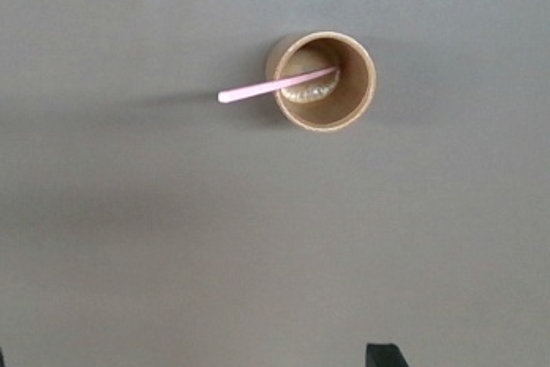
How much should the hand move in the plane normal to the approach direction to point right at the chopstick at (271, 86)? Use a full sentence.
Centering the claw on the chopstick at (271, 86) means moving it 0.054 m right and 0.057 m up.

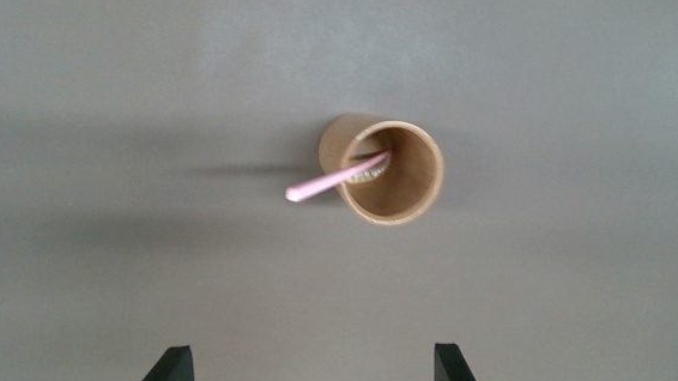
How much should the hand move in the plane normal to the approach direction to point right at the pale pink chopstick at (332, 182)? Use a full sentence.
Centering the claw on the pale pink chopstick at (332, 182) means moving it 0.004 m right and 0.045 m up.

